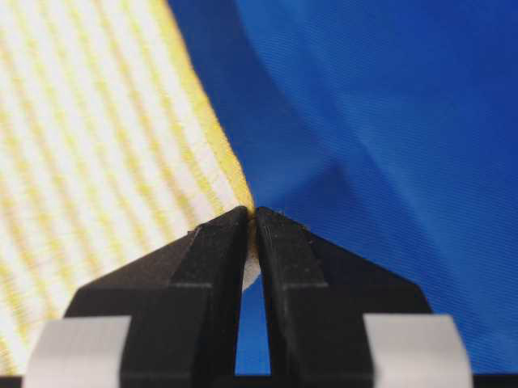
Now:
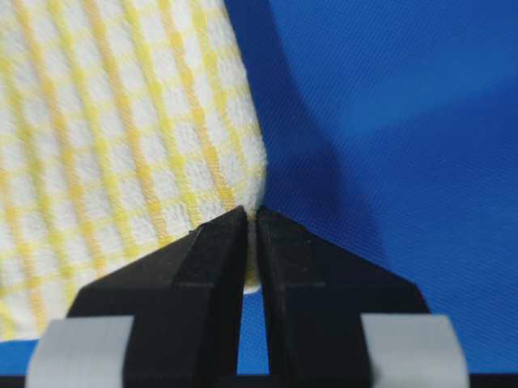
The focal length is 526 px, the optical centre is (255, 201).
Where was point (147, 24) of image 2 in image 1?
out of view
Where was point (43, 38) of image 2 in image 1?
out of view
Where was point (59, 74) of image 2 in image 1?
out of view
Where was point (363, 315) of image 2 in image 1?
on the gripper
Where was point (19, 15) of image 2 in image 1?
out of view
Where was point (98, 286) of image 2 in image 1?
on the gripper
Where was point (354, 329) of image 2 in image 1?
on the gripper
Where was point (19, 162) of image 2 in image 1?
out of view
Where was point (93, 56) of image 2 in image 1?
out of view
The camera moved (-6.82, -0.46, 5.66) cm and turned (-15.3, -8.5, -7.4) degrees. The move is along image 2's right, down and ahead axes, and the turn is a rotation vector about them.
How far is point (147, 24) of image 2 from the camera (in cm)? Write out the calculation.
Match in image 1: out of view, so can't triangulate
Depth by eye ~ 17.6 cm
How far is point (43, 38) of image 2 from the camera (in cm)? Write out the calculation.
Match in image 1: out of view, so can't triangulate
Depth by eye ~ 17.7 cm
